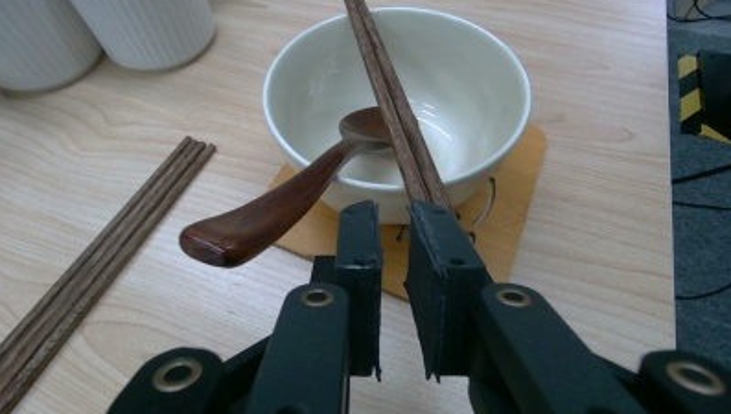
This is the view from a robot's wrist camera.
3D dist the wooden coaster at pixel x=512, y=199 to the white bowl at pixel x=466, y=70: 0.075 m
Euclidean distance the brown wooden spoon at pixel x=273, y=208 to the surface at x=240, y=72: 0.218 m
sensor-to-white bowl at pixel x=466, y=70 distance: 0.215 m
